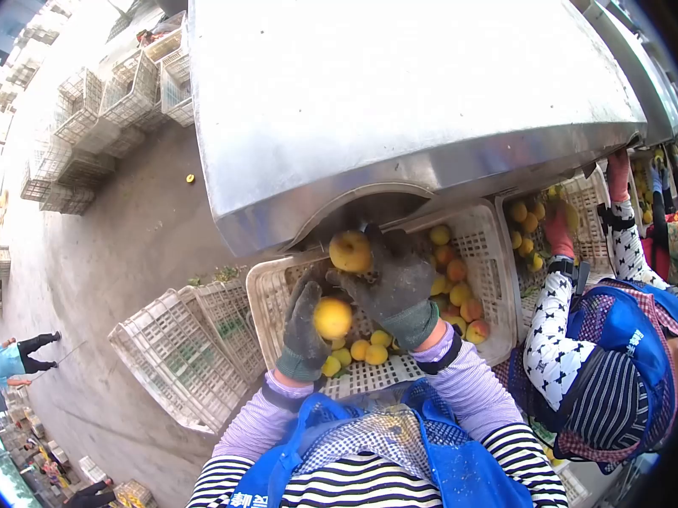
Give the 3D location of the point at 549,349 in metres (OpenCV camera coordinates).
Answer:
(0.362, 0.161, 0.310)

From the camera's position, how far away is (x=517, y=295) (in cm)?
46.6

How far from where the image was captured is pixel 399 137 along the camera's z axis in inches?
7.17

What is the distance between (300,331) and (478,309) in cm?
50.6

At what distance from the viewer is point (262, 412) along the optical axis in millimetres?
305

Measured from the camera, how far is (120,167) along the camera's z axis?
1.54 metres

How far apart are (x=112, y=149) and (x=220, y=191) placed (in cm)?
223.6

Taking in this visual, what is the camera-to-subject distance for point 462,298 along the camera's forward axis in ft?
2.09

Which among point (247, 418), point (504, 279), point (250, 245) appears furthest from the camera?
point (504, 279)

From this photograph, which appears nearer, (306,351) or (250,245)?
(250,245)

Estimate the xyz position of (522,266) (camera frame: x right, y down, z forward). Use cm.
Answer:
(62.1, 4.4, 71.3)

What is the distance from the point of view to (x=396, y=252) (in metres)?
0.28

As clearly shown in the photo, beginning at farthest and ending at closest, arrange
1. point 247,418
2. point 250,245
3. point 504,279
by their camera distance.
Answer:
point 504,279 > point 247,418 > point 250,245

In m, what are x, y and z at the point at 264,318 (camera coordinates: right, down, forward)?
(-0.144, 0.127, 0.481)

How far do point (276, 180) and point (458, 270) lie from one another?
60.3 centimetres

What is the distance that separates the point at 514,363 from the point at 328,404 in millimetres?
429

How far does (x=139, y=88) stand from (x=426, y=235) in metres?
1.87

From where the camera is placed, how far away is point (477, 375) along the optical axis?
0.29 m

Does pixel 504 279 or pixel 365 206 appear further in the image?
pixel 504 279

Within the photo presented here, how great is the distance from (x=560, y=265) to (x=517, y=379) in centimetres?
27.1

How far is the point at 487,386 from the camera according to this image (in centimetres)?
28.4

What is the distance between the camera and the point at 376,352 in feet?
2.13
